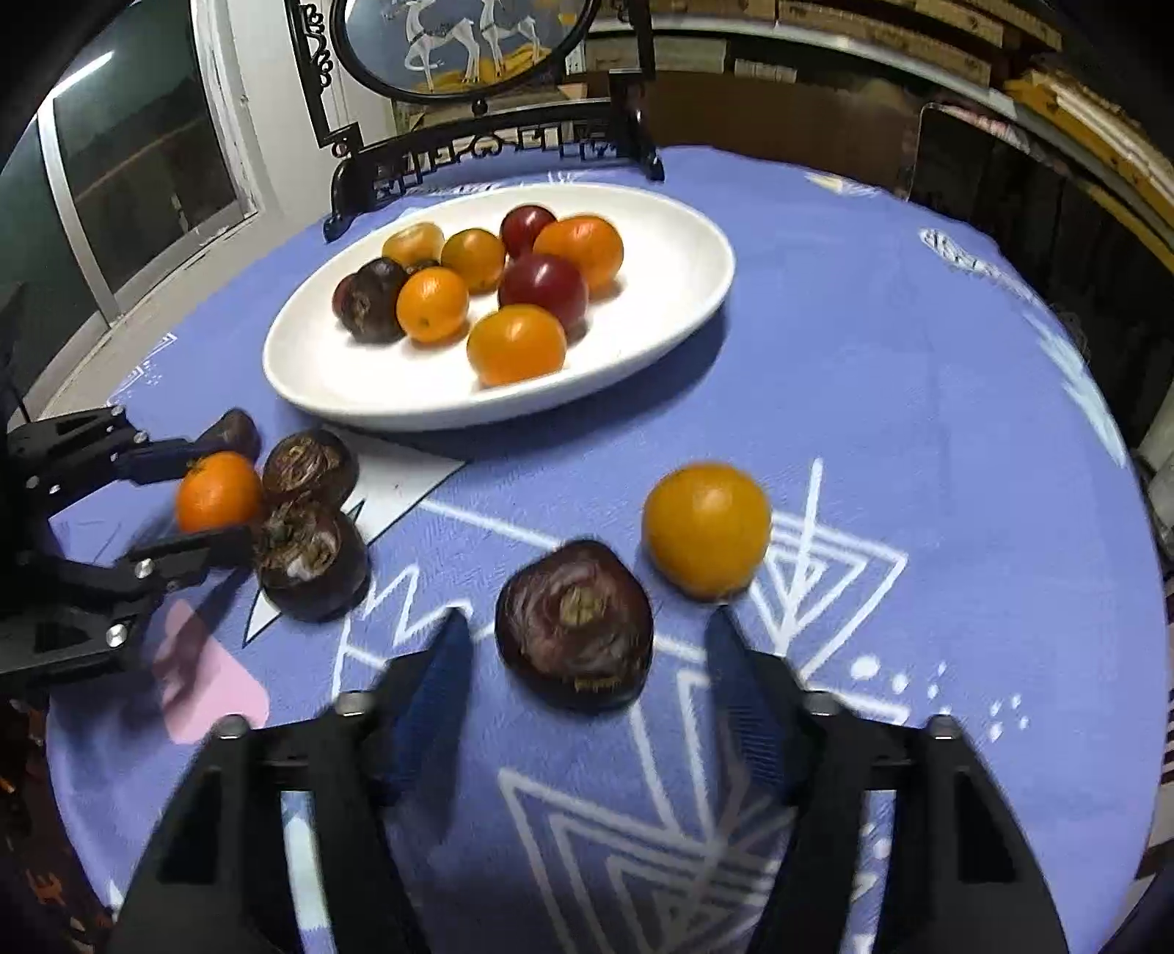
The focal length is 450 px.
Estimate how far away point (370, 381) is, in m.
0.196
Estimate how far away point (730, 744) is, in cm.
10.2
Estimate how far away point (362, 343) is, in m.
0.217
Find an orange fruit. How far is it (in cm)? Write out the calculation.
Pixel: (706, 518)
Endpoints: (668, 579), (746, 475)
Span in the image = √((746 - 668)² + (579 - 475)²) = 130 px
Physical span ≈ 3.5 cm
Depth = focal length · physical span / span in the image = 450 · 3.5 / 130 = 12.1 cm
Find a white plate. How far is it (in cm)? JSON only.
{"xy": [679, 260], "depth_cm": 22.4}
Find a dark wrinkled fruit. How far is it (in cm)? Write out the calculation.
Pixel: (572, 621)
Endpoints: (512, 671), (647, 595)
Span in the image = √((647 - 512)² + (671 - 595)²) = 155 px
Physical span ≈ 3.9 cm
Depth = focal length · physical span / span in the image = 450 · 3.9 / 155 = 11.3 cm
